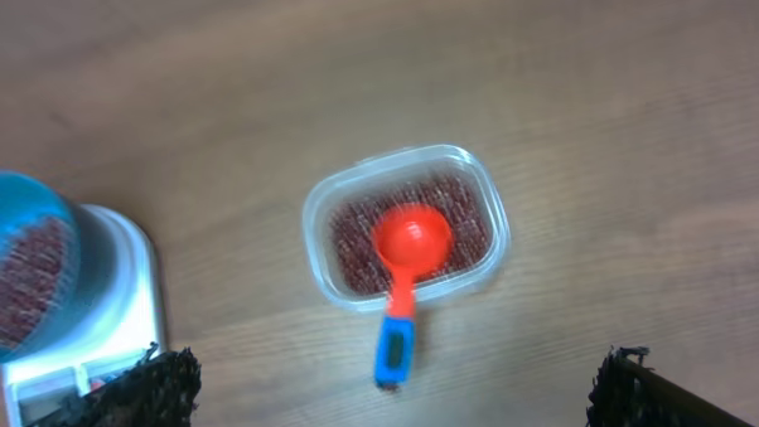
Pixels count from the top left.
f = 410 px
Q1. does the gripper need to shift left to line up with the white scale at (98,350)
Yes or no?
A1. Yes.

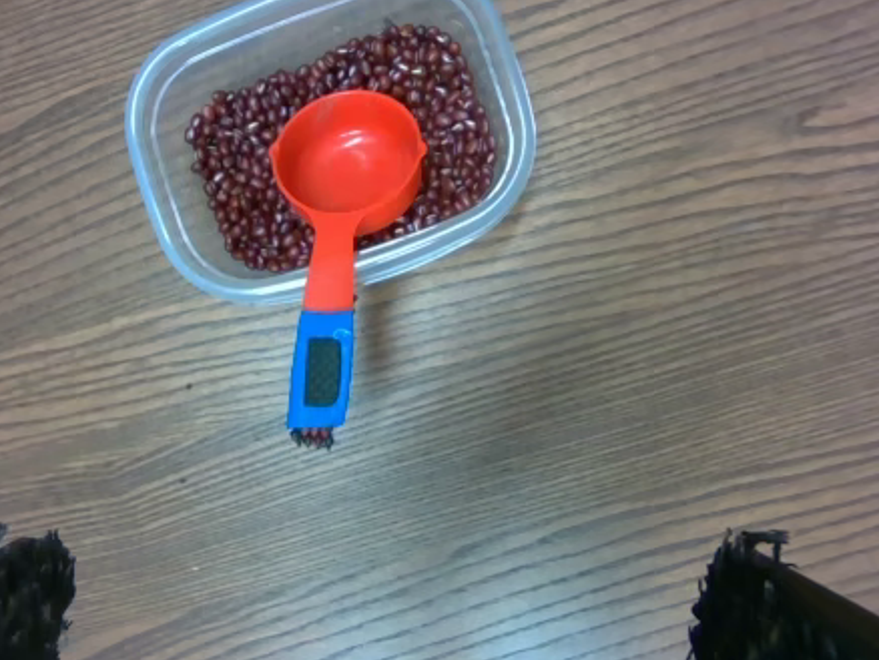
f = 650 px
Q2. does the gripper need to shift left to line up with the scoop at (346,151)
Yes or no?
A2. Yes.

